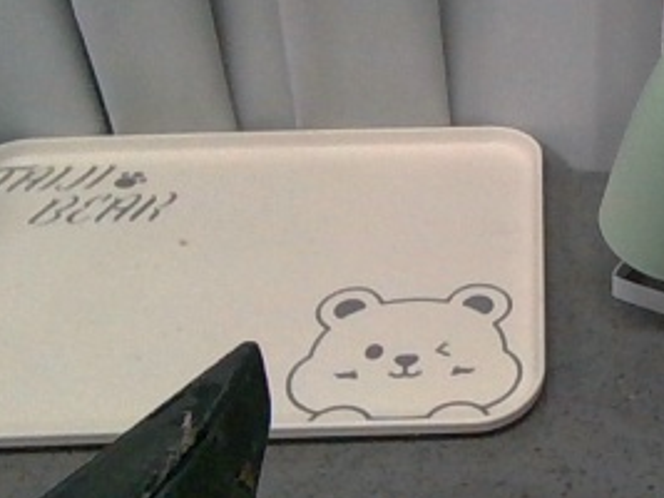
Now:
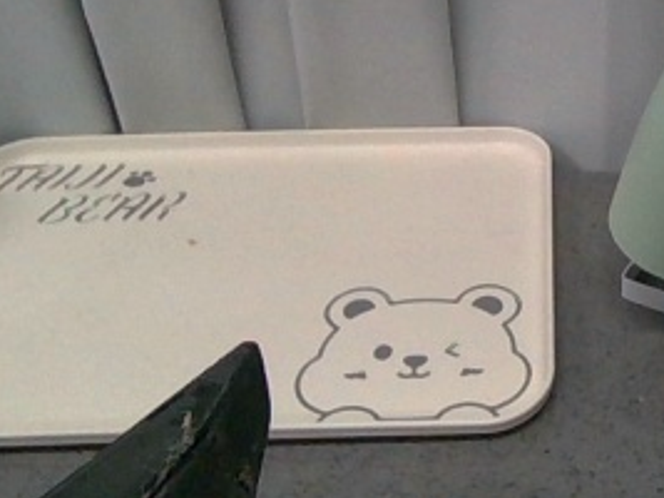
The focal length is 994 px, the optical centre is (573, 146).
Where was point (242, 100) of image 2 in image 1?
[233, 102]
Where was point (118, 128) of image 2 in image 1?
[108, 129]
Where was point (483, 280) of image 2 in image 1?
[474, 279]
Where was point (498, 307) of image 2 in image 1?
[489, 306]
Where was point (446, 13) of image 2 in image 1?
[437, 13]
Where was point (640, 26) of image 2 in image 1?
[630, 25]
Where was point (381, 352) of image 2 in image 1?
[372, 351]
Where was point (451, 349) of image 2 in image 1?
[442, 348]
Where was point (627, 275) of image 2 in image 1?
[618, 273]
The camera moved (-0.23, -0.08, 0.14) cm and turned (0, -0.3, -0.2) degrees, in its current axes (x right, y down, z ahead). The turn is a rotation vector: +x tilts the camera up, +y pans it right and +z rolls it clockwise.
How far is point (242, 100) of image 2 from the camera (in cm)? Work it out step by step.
In image 1: (233, 102)
Lens distortion: small
Corrected for the turn = (233, 102) rotated by (0, 0.3, 0.2) degrees = (239, 101)
Parallax in x = 239 - 242 = -3 px, too small to triangulate
Depth by eye ≈ 68.0 cm
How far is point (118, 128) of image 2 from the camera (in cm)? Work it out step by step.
In image 1: (108, 129)
Lens distortion: small
Corrected for the turn = (108, 129) rotated by (0, 0.3, 0.2) degrees = (114, 127)
Parallax in x = 114 - 118 = -4 px, too small to triangulate
Depth by eye ≈ 67.8 cm
